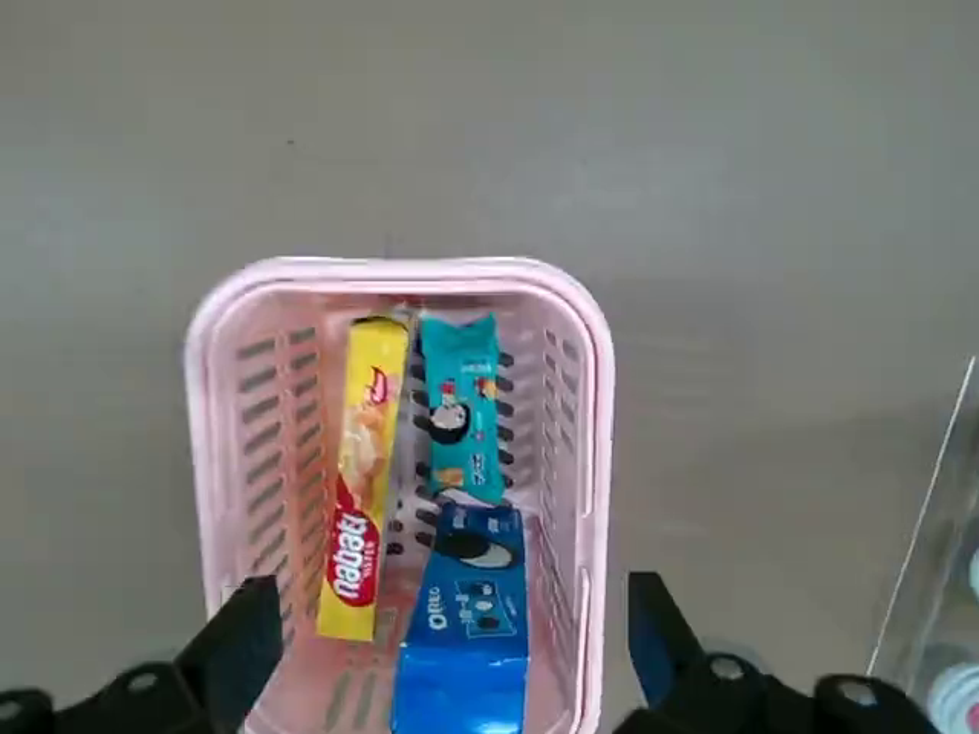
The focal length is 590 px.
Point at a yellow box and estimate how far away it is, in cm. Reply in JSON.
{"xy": [363, 497], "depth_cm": 34.2}
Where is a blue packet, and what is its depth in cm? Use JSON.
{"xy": [464, 615], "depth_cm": 30.2}
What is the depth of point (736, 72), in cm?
39.0
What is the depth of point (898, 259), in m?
0.409
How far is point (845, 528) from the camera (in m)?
0.444
